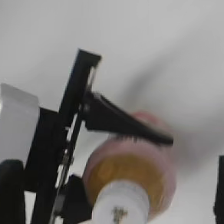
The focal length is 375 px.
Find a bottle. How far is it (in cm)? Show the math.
Location: (135, 167)
Edges: (83, 177), (170, 203)
Size in pixels = √((170 - 83)² + (203 - 177)²) = 91 px
True size ≈ 6.6 cm
Distance from the camera = focal length · true size / size in pixels = 375 · 6.6 / 91 = 27.2 cm
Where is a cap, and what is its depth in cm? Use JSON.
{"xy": [120, 212], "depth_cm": 21.4}
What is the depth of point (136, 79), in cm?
44.6
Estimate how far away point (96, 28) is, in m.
0.468
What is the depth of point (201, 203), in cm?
40.5
